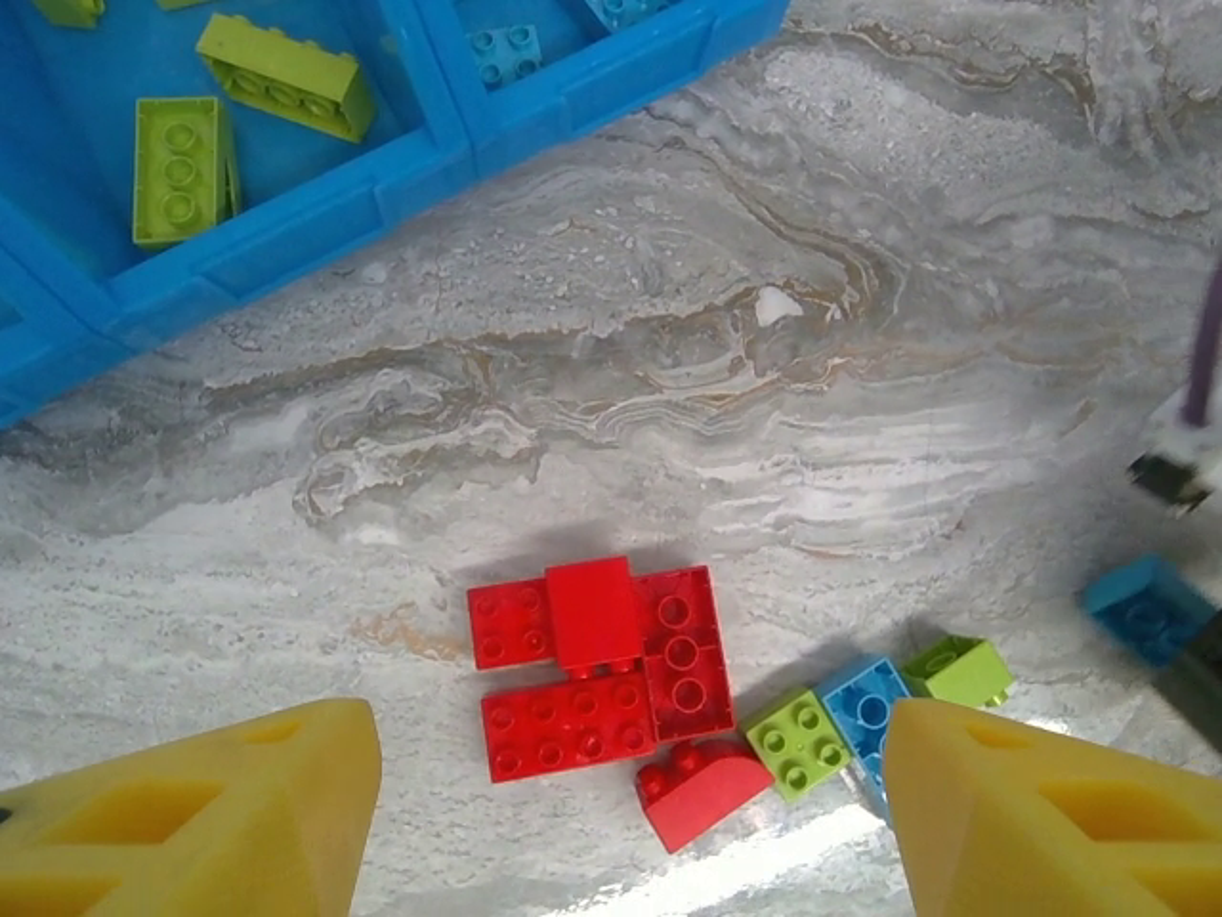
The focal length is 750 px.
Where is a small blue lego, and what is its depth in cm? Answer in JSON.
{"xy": [1142, 602], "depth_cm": 31.2}
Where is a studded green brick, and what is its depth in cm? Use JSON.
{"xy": [961, 669], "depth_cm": 28.9}
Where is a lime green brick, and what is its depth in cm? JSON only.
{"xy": [287, 77], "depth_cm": 30.5}
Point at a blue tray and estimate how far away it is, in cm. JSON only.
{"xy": [90, 300], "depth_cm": 25.7}
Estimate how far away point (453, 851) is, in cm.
29.5
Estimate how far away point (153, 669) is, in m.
0.298
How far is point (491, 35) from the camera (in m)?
0.325
